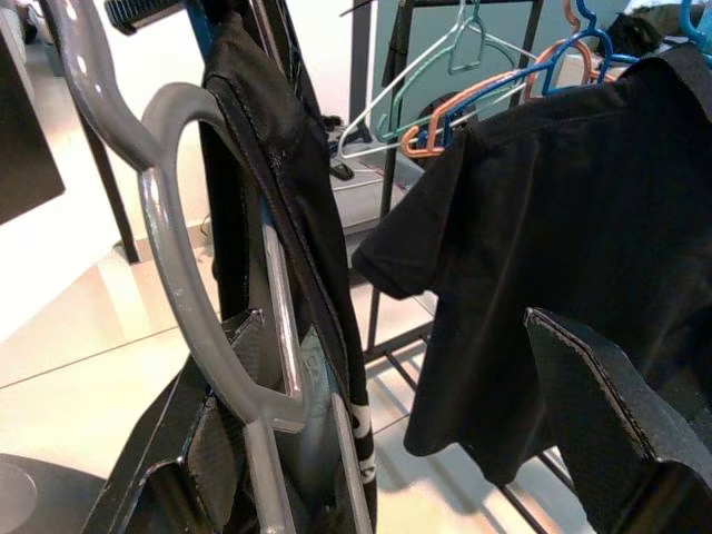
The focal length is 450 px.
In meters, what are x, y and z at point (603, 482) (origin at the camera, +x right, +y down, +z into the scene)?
(0.042, 0.037, 0.076)

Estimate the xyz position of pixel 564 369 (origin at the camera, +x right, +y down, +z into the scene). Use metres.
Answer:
(0.042, 0.022, 0.091)

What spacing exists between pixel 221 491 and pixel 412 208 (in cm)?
39.4

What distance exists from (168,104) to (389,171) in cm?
66.6

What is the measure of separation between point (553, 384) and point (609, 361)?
0.015 m

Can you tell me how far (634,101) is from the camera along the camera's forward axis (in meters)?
0.380

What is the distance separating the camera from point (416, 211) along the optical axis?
448mm

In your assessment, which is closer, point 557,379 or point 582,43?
point 557,379

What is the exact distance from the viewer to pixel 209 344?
0.075 meters

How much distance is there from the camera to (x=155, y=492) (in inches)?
2.55

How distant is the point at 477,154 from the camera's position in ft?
1.352

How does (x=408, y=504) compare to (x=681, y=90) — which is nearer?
(x=681, y=90)

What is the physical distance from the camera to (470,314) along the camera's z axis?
0.481 meters

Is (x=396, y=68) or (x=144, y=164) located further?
(x=396, y=68)

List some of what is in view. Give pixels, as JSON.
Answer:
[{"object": "hook", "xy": [189, 256]}]

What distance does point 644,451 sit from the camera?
6.7 cm

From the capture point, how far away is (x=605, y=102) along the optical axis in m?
0.385
